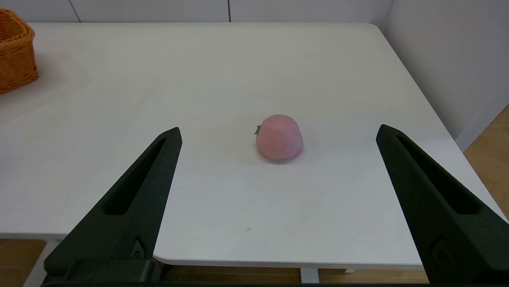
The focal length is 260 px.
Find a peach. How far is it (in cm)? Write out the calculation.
Location: (278, 137)
Endpoints: (270, 116), (285, 161)
Span in the image = √((285 - 270)² + (161 - 116)²) = 47 px
Real span ≈ 6.1 cm
Depth = focal length · real span / span in the image = 260 · 6.1 / 47 = 33.7 cm
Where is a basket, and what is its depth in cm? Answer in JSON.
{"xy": [16, 52], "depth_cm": 42.5}
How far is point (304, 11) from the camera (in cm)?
63.1
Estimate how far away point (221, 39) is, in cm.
59.3
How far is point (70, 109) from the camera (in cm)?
41.9
